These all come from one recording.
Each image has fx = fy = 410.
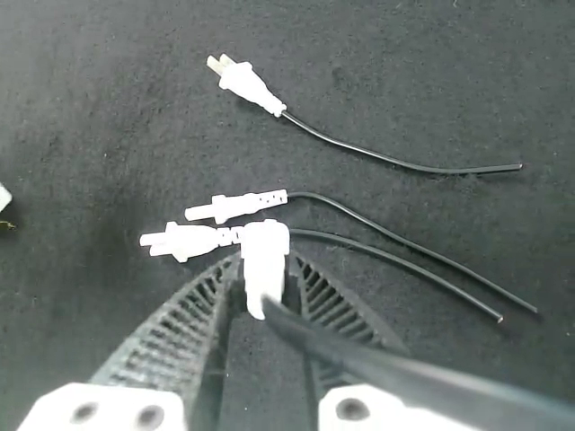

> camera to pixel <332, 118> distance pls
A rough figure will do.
9 inches
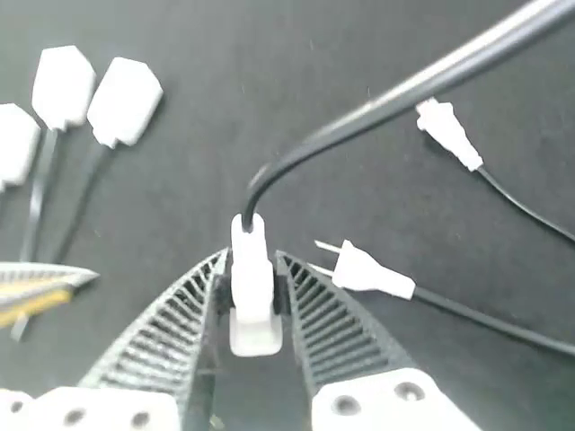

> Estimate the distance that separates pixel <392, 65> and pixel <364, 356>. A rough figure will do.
9 inches
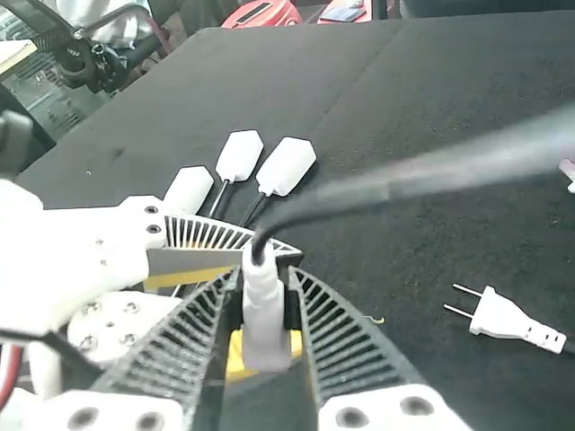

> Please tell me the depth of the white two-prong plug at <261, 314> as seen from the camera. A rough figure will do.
4 inches
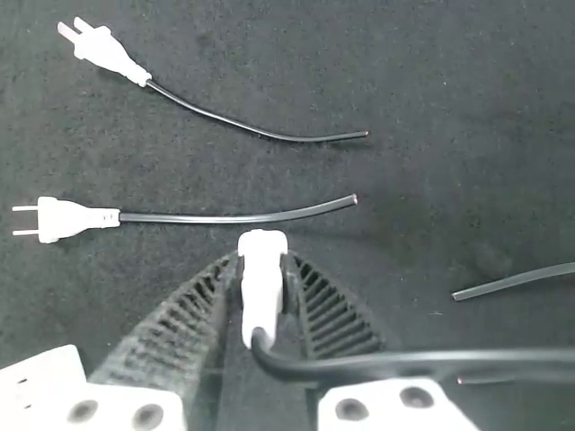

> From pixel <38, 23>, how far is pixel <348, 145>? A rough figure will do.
8 inches
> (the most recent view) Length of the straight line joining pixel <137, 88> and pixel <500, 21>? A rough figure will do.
8 inches
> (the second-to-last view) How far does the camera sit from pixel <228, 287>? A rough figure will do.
4 inches
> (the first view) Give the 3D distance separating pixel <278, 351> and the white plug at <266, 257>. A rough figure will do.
4 inches
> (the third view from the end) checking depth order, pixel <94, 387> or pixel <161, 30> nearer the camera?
Pixel <94, 387>
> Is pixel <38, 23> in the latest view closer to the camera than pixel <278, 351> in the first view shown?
No
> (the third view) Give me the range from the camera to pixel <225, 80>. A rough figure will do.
19 inches
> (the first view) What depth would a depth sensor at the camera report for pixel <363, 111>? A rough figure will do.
9 inches
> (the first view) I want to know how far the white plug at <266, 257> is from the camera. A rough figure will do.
5 inches
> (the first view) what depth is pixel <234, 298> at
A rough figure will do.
5 inches
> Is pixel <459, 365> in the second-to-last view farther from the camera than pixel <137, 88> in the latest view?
No
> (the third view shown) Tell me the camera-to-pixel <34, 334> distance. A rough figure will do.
4 inches
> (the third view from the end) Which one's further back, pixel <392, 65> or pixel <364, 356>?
Pixel <392, 65>
